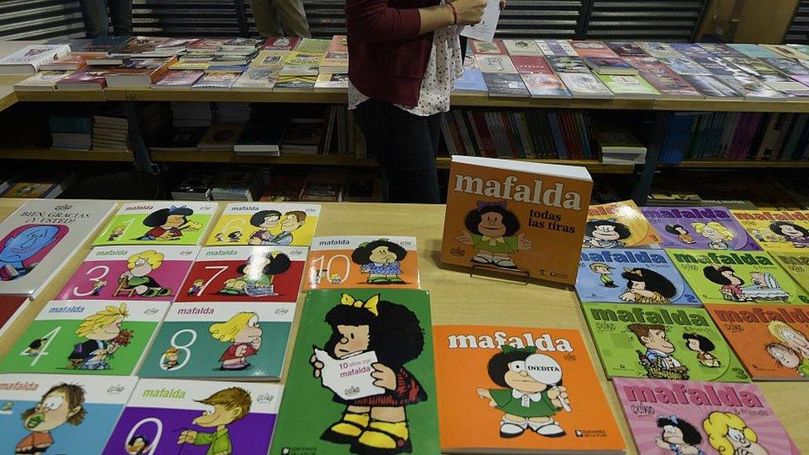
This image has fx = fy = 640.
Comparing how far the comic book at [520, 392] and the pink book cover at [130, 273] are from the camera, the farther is the pink book cover.
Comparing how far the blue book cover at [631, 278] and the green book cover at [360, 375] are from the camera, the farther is the blue book cover.
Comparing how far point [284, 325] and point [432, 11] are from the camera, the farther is point [432, 11].
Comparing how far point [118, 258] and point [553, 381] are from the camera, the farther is point [118, 258].
